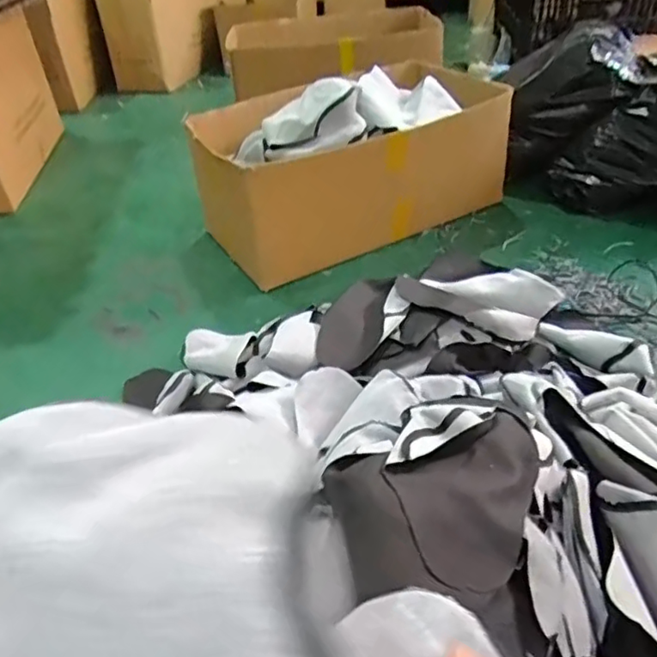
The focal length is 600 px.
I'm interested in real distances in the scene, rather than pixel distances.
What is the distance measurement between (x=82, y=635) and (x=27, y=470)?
0.086 m

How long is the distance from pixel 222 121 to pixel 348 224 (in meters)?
0.435

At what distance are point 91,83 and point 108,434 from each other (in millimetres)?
2679

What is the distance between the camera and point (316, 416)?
971mm

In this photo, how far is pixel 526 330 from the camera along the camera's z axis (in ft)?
3.915

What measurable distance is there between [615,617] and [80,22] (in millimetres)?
2683

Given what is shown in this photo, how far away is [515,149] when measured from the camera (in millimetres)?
1713

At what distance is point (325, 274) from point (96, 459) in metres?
1.287

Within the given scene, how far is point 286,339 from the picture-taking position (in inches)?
46.75

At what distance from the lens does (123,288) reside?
1493 mm

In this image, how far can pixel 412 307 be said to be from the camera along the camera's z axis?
3.913 ft

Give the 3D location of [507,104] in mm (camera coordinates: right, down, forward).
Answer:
(457, -571, 1535)

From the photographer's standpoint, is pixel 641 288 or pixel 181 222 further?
pixel 181 222

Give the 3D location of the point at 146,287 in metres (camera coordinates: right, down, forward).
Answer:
(-0.457, -0.103, 1.511)

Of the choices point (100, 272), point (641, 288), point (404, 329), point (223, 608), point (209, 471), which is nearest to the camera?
point (223, 608)

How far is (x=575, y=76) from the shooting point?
167.5 cm

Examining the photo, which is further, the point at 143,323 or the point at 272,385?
the point at 143,323

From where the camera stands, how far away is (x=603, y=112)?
1656mm

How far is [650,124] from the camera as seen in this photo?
1.514 m

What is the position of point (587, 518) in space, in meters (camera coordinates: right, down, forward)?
(0.331, 0.242, 0.772)

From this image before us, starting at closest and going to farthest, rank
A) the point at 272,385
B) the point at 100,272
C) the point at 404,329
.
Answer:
the point at 272,385 < the point at 404,329 < the point at 100,272

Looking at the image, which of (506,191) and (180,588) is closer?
(180,588)

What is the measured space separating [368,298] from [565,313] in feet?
1.404
